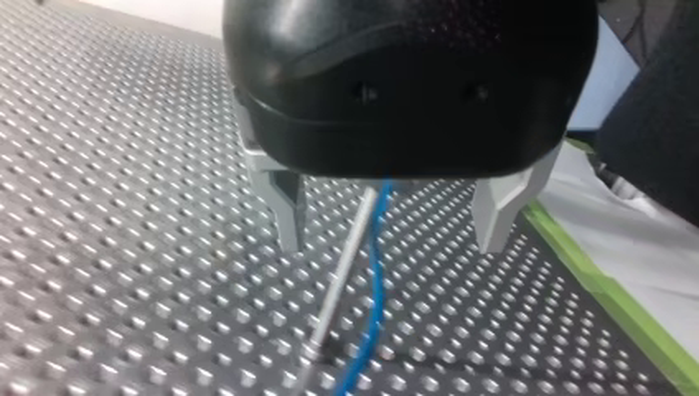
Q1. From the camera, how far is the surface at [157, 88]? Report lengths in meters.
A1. 0.483

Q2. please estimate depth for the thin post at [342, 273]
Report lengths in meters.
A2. 0.237

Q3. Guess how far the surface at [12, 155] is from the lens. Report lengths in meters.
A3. 0.319

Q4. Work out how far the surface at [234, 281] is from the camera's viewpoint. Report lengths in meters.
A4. 0.288

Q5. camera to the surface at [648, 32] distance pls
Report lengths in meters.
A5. 1.051

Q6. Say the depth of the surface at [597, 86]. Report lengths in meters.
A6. 1.000

